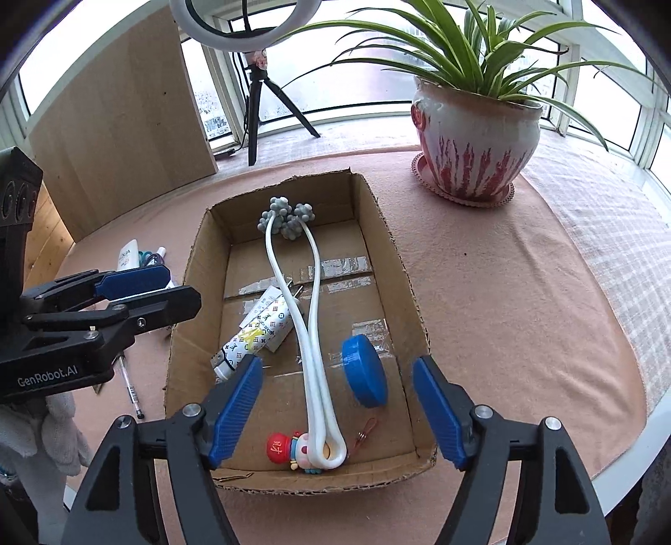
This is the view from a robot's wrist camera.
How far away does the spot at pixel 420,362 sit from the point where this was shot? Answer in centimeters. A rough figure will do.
10
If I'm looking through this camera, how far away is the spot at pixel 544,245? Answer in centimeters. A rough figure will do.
22
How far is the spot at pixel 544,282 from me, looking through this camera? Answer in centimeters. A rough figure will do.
20
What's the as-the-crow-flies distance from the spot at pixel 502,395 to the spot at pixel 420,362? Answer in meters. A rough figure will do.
0.12
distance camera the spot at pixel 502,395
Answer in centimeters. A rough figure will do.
15
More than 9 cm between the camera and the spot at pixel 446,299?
yes
